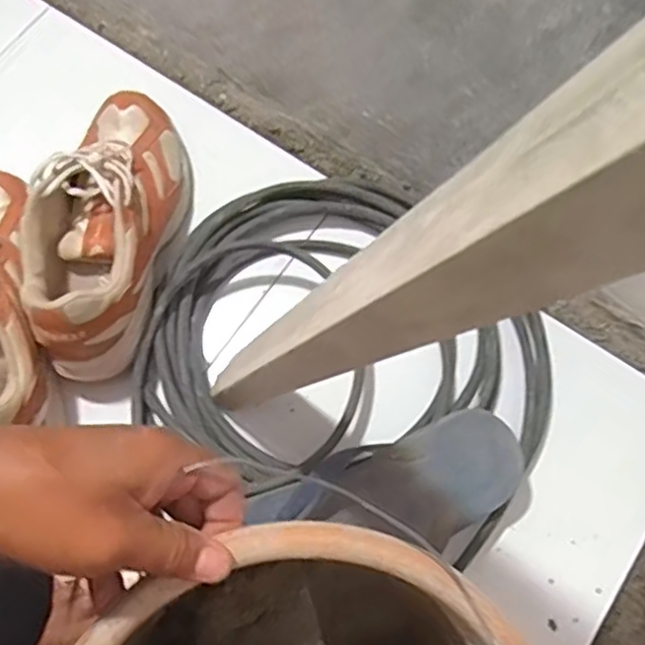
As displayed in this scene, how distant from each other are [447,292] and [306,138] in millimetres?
564

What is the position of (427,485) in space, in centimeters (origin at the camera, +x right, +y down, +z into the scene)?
(8.5, 13.3, 54.5)

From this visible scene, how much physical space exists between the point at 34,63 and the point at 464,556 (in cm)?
69.4

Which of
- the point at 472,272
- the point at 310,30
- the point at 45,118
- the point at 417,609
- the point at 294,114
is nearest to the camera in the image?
the point at 472,272

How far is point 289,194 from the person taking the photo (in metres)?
0.646

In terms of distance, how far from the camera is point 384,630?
0.513 metres

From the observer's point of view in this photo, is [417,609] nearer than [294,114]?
Yes

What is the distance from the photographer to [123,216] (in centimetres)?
54.6

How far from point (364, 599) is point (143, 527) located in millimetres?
268

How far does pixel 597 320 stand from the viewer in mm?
649

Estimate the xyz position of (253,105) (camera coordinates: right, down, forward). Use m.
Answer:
(-0.074, -0.236, 0.730)

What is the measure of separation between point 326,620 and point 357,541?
20.1 centimetres

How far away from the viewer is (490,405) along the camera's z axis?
59.3 centimetres

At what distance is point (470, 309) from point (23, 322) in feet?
1.457

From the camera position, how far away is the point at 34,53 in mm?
761

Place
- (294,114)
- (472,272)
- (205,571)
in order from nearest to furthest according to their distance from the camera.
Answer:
(472,272)
(205,571)
(294,114)

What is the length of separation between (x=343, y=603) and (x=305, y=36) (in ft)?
1.550

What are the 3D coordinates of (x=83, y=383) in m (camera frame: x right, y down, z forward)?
(-0.211, 0.054, 0.594)

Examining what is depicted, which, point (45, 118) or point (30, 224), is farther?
point (45, 118)

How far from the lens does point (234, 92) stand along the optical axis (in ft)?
2.398

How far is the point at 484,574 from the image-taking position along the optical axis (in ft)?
1.857

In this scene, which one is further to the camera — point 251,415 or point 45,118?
point 45,118

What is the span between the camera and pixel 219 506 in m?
0.351
